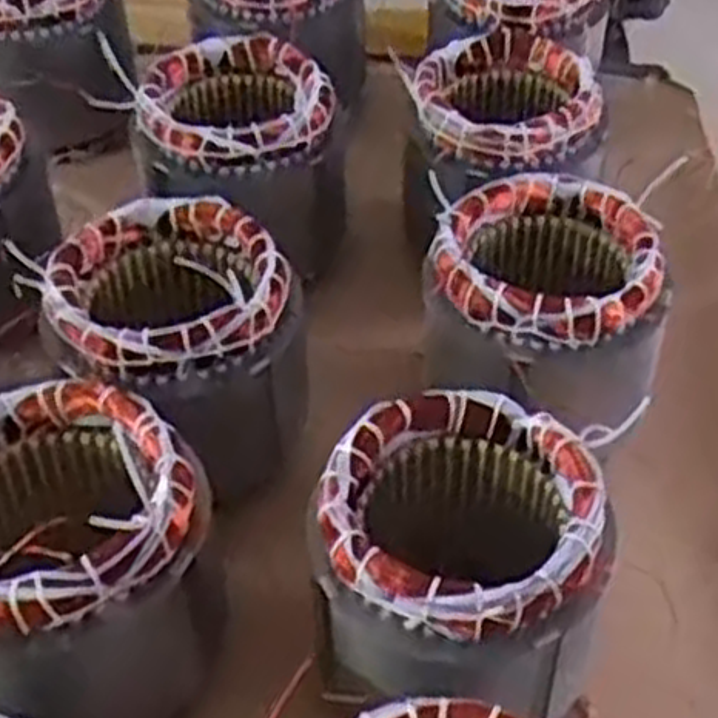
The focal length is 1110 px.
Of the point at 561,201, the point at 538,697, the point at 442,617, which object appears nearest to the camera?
the point at 442,617

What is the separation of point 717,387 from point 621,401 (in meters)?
0.15

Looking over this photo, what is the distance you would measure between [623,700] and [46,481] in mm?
348

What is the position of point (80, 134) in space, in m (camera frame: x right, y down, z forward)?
(-0.255, -0.206, 1.035)

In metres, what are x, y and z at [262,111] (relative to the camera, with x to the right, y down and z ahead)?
(-0.077, -0.199, 0.898)

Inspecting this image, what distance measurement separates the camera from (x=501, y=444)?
23.91 inches

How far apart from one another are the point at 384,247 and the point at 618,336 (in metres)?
0.31

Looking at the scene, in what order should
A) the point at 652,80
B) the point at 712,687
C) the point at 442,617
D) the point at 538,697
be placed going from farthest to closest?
the point at 652,80 → the point at 712,687 → the point at 538,697 → the point at 442,617

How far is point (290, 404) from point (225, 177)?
178 millimetres

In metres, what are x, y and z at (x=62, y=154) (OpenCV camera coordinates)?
(-0.275, -0.190, 1.050)

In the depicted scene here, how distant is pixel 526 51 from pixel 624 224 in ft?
0.80

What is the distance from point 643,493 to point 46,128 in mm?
644

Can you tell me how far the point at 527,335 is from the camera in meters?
0.67

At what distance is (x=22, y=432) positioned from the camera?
0.62 meters

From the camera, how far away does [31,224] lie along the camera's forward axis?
0.83 meters

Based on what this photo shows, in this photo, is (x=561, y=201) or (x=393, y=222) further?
(x=393, y=222)

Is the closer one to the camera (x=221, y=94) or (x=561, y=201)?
(x=561, y=201)

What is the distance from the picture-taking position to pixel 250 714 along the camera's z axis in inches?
26.03

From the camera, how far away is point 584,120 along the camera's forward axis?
82.8 centimetres

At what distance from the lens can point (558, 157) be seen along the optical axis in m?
0.82

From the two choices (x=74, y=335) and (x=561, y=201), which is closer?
(x=74, y=335)

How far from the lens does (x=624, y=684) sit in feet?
2.10

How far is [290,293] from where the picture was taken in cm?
69.7
